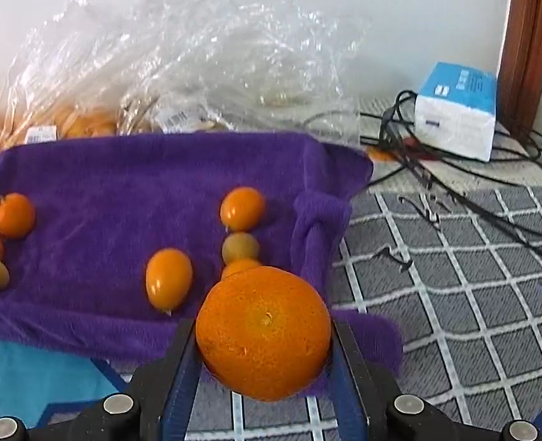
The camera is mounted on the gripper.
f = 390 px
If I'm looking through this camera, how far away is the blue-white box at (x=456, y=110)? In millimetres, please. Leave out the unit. 356
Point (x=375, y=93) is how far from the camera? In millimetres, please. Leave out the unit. 500
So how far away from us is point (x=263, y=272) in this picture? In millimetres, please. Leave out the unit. 113
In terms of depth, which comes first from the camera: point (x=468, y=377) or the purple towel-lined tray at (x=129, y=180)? point (x=468, y=377)
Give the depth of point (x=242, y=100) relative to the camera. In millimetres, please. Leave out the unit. 402
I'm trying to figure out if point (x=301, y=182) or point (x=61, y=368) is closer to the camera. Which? point (x=61, y=368)
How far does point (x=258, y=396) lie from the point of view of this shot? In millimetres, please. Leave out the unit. 101
